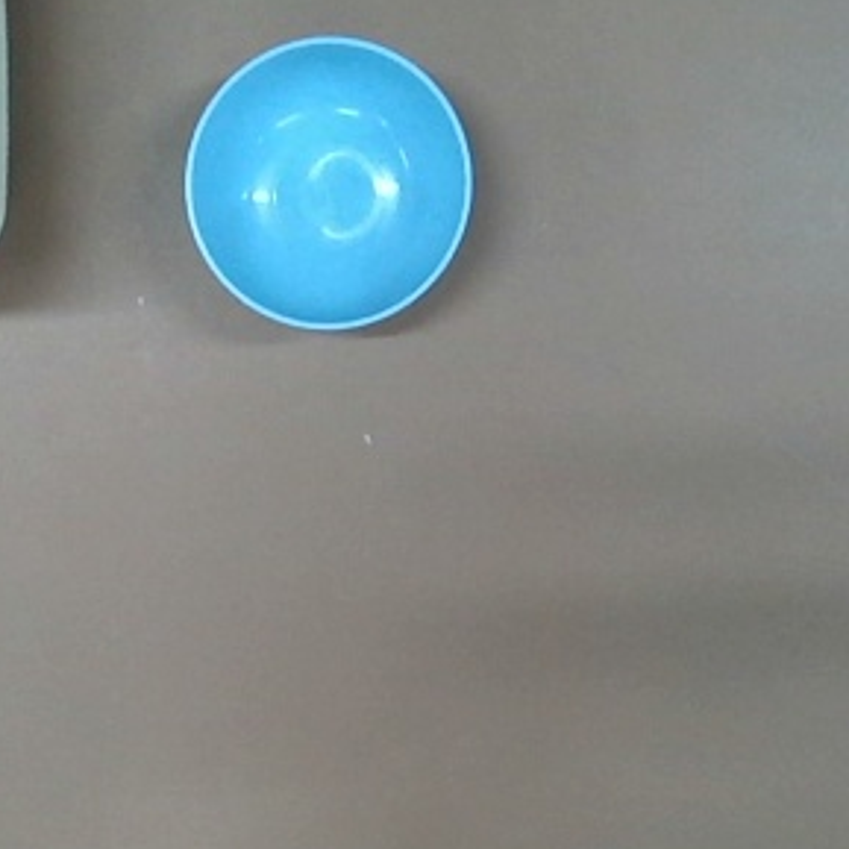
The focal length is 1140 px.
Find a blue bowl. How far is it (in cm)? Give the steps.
Location: (330, 151)
Opposite edges: (329, 39), (329, 327)
Apparent size = 327 - 39 = 288 px
Actual size ≈ 13.4 cm
Depth = focal length × actual size / apparent size = 1140 × 13.4 / 288 = 53.0 cm
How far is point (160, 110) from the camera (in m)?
0.58
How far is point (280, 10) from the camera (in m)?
0.57
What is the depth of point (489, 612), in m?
0.62
